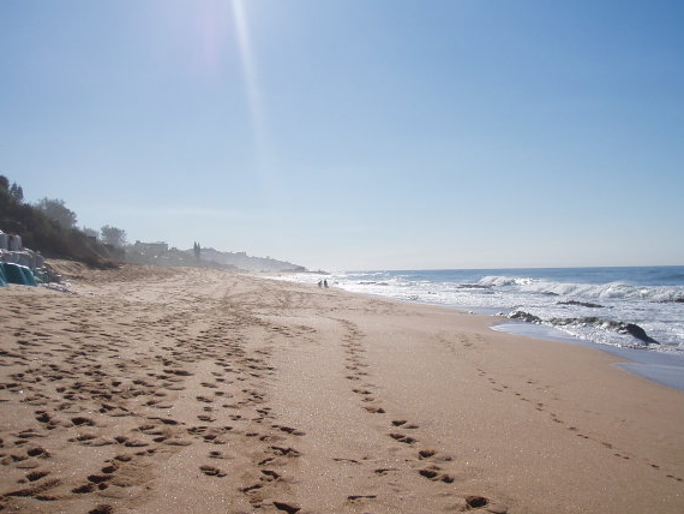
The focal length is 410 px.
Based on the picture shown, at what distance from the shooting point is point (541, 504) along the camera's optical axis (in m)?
2.78

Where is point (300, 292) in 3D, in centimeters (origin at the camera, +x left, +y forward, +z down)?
(254, 2500, 222)

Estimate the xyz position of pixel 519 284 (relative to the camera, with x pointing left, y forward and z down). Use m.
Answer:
(-21.46, 49.18, 3.36)

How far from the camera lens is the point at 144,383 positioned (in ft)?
15.3

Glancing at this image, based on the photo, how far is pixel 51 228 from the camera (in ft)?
90.0

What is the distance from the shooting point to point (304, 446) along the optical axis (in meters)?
3.44

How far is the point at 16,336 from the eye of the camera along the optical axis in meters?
5.83

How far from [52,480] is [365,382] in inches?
151

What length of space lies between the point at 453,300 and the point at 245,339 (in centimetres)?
2033

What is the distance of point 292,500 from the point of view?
2.60m

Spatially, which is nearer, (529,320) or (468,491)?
(468,491)

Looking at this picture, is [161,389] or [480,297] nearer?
[161,389]

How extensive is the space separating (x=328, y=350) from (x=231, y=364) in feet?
7.57

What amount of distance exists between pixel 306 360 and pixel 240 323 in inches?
154

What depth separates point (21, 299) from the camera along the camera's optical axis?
357 inches

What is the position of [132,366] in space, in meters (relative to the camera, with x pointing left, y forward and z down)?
(2.71, 5.26, 1.43)

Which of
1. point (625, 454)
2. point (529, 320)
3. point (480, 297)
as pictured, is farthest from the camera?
point (480, 297)

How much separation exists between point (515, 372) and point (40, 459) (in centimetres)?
682

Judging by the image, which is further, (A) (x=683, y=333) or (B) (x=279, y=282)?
(B) (x=279, y=282)

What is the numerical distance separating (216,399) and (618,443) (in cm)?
423

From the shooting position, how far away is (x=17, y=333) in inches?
237

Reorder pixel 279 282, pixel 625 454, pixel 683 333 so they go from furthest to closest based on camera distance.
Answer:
pixel 279 282
pixel 683 333
pixel 625 454

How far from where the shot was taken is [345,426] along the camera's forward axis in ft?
13.0
